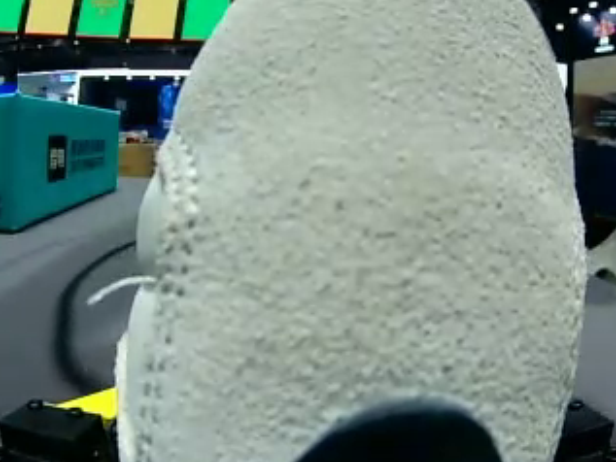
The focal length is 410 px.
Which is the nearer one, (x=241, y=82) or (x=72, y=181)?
(x=241, y=82)

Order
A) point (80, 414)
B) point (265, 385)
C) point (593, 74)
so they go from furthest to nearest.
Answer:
point (593, 74)
point (80, 414)
point (265, 385)

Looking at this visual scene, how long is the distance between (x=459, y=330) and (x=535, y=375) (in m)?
0.014

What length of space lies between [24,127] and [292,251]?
0.424m

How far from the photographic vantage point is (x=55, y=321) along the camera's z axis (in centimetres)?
19.0

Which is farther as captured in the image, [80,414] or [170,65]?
[170,65]

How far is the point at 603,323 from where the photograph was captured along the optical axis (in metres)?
0.241

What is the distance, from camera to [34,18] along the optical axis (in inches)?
157.14

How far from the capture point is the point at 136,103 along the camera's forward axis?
4438 millimetres

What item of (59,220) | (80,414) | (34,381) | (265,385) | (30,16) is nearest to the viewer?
(265,385)

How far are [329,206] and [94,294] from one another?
0.772 ft

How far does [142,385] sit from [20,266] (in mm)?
290

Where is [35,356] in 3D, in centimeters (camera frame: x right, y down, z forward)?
(-12.6, 5.7, 15.3)

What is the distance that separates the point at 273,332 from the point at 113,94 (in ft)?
17.028

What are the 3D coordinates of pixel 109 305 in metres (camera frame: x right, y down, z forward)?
(-0.118, 0.044, 0.222)

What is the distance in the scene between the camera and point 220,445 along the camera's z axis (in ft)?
0.147

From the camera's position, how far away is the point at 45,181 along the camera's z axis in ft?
1.326

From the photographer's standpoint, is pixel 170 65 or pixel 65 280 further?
pixel 170 65

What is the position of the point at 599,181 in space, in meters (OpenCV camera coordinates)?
(3.064, -0.543, 3.535)

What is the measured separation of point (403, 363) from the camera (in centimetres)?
4.5

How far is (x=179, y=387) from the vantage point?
0.151 ft

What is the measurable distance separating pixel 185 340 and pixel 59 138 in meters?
0.493

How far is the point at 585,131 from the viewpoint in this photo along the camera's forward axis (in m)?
3.733
